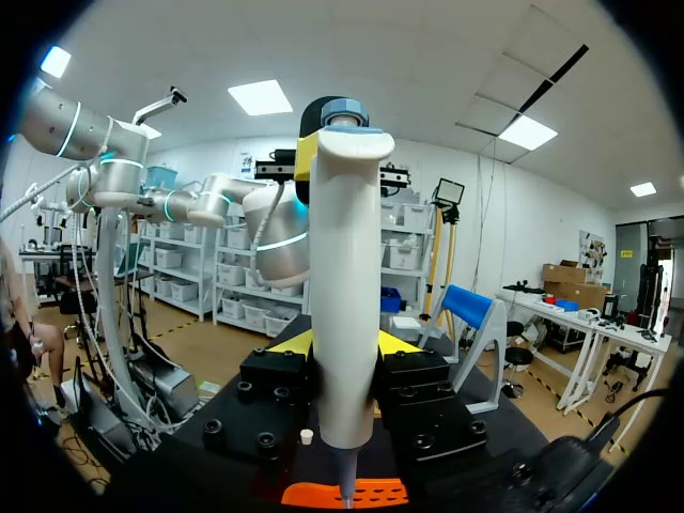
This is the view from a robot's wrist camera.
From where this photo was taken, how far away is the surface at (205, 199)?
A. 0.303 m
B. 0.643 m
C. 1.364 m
B. 0.643 m
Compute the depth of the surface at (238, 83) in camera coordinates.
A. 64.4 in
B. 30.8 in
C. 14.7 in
A. 64.4 in
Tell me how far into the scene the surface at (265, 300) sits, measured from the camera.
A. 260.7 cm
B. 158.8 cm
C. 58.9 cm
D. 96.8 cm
A. 260.7 cm
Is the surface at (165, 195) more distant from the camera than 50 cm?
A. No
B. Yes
B. Yes
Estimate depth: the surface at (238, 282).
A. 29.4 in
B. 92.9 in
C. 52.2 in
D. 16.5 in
B. 92.9 in
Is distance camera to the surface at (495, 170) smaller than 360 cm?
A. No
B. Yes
B. Yes
